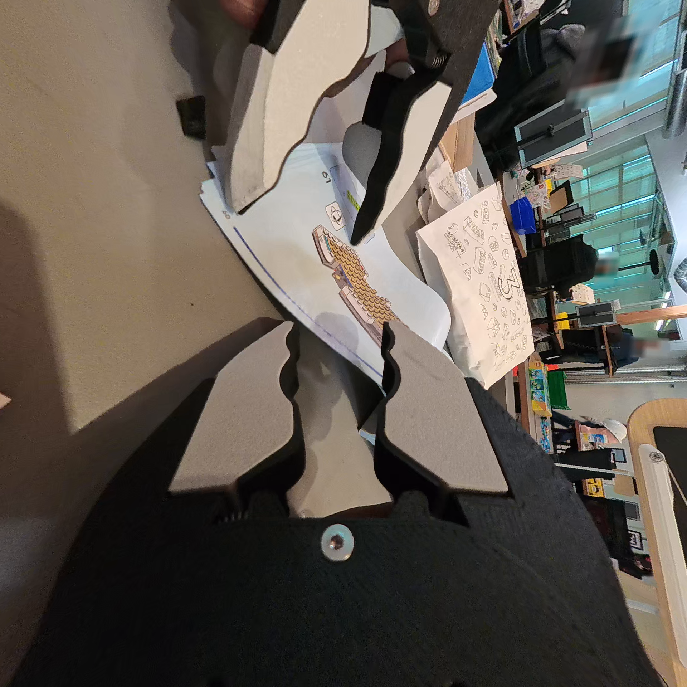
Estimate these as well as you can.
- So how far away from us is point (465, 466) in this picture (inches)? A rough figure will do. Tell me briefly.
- From the viewpoint of this photo, point (465, 466) is 3 in away.
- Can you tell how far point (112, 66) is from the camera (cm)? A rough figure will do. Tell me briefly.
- From the viewpoint of this photo, point (112, 66) is 10 cm away.
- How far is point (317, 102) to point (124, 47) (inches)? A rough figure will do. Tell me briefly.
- The 3D distance between point (317, 102) and point (124, 47) comes to 3 in.
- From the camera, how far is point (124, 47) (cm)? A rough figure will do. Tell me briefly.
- Measured from the camera, point (124, 47) is 11 cm away.
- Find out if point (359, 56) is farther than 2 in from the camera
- yep
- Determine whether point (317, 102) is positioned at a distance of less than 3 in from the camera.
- nope
